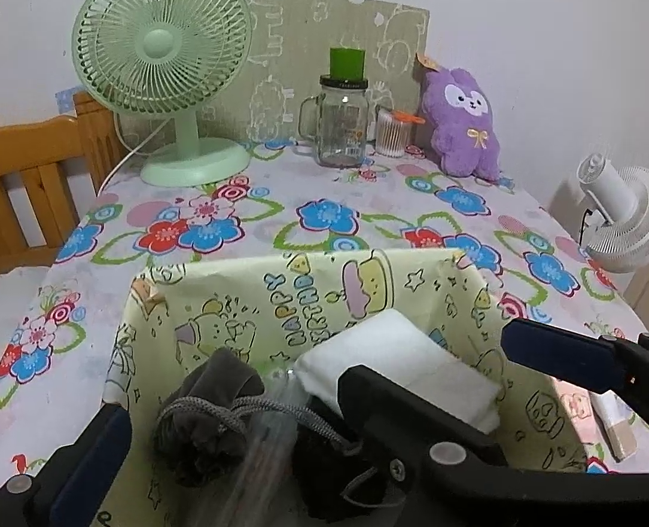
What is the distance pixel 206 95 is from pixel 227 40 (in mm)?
79

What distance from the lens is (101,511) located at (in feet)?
0.269

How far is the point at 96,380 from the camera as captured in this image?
228 millimetres

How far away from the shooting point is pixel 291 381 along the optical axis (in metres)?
0.178

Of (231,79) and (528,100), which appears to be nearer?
(231,79)

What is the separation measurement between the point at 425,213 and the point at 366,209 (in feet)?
0.262

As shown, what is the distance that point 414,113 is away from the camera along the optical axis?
0.673 meters

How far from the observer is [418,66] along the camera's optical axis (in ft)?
2.016

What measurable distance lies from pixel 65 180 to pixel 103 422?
2.324 ft

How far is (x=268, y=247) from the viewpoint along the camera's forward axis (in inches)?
14.93

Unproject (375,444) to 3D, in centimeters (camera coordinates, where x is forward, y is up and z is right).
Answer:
(7.6, -4.0, 1.3)

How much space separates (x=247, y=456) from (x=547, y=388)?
5.64 inches

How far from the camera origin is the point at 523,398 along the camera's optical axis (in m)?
0.153

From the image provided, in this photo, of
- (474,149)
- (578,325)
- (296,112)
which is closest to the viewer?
(578,325)

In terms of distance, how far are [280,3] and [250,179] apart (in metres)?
0.330

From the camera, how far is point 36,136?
50.0cm

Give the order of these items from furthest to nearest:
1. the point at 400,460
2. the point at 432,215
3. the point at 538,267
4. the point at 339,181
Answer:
the point at 339,181
the point at 432,215
the point at 538,267
the point at 400,460

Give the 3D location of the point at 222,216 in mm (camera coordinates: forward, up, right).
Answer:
(426, 58, -120)

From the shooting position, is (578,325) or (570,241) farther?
(570,241)

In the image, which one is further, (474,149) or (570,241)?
(474,149)

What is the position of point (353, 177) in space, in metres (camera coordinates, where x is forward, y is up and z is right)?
(0.538, 0.127, 0.045)

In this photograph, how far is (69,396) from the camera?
21.1 cm

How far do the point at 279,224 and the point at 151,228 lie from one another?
15.3cm
